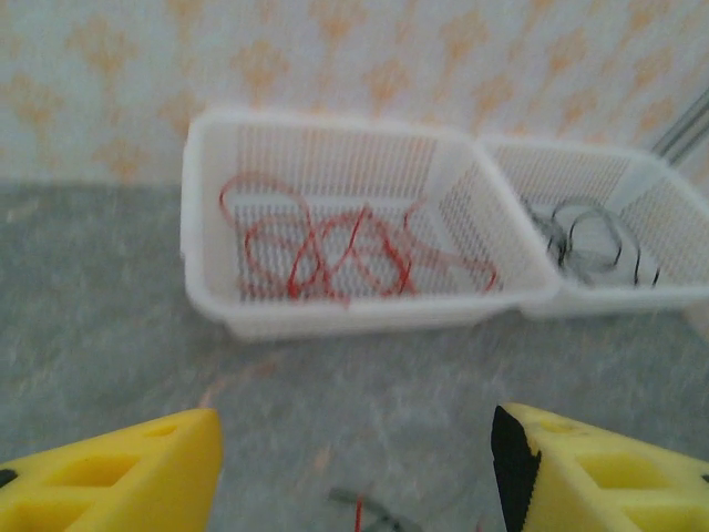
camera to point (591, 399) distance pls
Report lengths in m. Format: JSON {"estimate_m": 0.481}
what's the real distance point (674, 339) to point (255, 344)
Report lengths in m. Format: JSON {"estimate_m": 0.547}
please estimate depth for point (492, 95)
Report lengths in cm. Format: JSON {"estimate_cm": 54.3}
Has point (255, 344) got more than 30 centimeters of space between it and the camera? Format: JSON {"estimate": true}
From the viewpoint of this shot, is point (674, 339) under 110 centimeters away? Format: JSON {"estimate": true}
